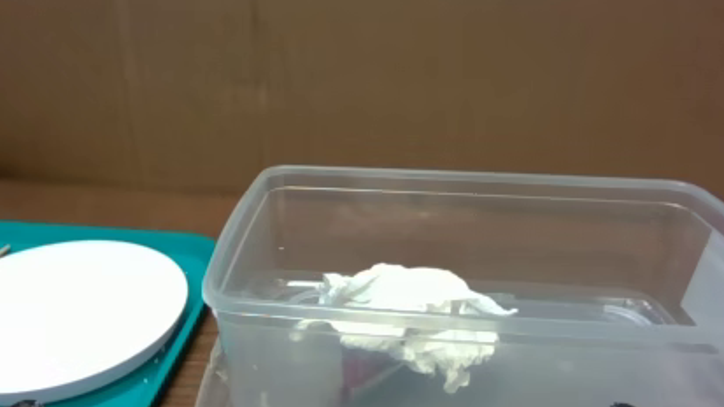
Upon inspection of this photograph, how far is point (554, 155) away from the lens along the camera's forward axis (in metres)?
0.595

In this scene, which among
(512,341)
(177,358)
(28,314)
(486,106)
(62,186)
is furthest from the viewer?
(62,186)

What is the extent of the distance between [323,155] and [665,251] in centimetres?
33.6

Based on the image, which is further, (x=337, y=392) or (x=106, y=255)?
(x=106, y=255)

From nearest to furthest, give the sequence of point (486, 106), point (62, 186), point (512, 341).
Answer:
1. point (512, 341)
2. point (486, 106)
3. point (62, 186)

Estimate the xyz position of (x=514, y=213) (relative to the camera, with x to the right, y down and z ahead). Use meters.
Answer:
(0.112, 0.008, 0.428)

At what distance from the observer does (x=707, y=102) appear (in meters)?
0.561

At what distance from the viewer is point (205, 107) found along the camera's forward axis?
60.5cm

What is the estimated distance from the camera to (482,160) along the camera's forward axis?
0.603m

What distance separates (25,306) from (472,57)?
447 millimetres

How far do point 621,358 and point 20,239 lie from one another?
0.501 metres

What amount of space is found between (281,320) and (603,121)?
43.5 cm

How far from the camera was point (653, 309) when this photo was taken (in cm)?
43.2

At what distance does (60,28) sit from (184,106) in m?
0.151

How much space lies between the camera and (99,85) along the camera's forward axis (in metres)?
0.604

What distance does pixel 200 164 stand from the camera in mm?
632

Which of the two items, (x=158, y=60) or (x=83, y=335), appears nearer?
(x=83, y=335)

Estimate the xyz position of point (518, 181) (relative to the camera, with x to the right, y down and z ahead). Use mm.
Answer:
(111, -15, 419)

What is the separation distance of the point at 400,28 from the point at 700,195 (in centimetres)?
29.7

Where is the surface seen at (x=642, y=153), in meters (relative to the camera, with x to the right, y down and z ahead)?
(0.278, -0.049, 0.587)

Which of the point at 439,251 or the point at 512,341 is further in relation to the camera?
the point at 439,251

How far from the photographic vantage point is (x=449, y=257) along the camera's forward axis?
0.444 meters

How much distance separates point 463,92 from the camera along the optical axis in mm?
576
